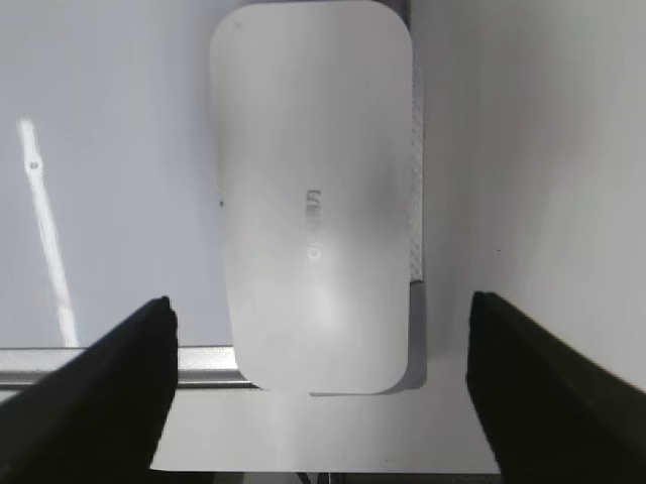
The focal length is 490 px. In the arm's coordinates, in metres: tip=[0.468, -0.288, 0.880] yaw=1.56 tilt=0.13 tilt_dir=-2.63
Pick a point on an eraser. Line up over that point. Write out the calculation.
Eraser: pixel (314, 192)
Going straight down, the gripper lands at: (327, 254)
Offset right in the picture ≈ -0.005 m
Offset up in the picture ≈ 0.021 m
Picture right, in the arm's axes = (cos(yaw), sin(yaw)) = (cos(1.56), sin(1.56)) = (0.011, 1.000)
Picture up, in the arm's axes = (-sin(yaw), cos(yaw)) = (-1.000, 0.011)
Move = offset right * picture right + offset up * picture up = -0.005 * (0.011, 1.000) + 0.021 * (-1.000, 0.011) = (-0.021, -0.005) m
New position = tip + move = (0.468, -0.288) + (-0.021, -0.005) = (0.447, -0.293) m
Distance to move = sqrt((-0.021)^2 + (-0.005)^2) = 0.022 m
Lined up already (within 0.02 m)? 0.022 >= 0.02, so no
